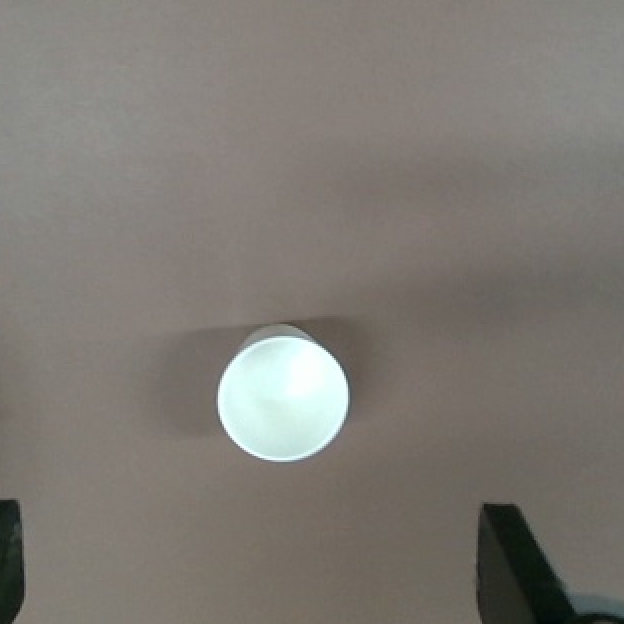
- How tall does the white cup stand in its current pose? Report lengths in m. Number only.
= 0.075
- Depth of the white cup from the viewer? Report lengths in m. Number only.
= 0.533
